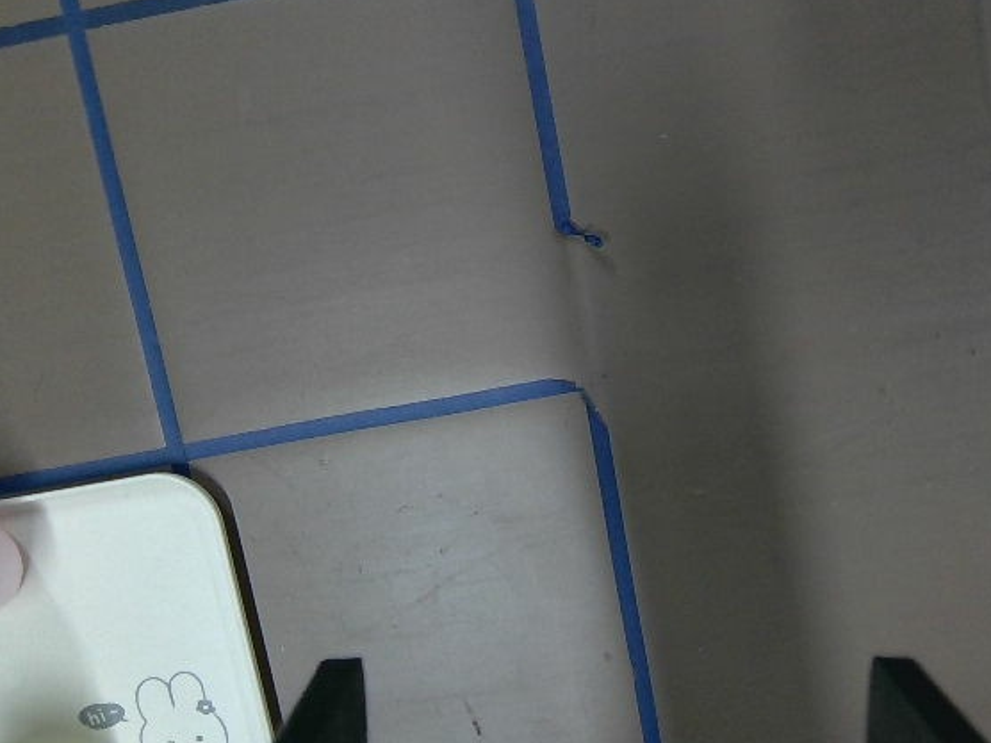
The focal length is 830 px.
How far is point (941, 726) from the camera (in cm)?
12.1
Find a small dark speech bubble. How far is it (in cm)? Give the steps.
Location: (98, 717)
Edge pixels: (77, 717), (123, 717)
Span in pixels = 123 - 77 = 46 px
Real span ≈ 2.8 cm
Distance = focal length * real span / span in pixels = 830 * 2.8 / 46 = 50.5 cm
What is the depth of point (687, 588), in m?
0.48
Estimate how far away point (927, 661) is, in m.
0.48
